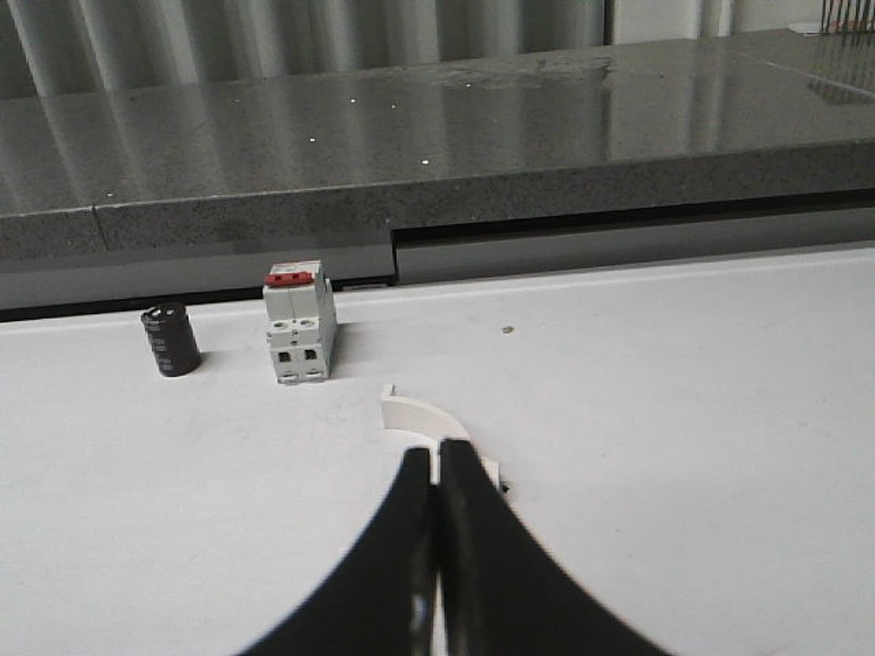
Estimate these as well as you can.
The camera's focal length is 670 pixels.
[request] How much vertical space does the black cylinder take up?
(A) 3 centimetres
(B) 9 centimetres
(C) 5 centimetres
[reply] C
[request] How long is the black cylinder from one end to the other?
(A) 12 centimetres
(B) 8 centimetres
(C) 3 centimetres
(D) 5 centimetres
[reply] D
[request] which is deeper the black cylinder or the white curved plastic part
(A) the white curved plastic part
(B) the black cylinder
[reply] B
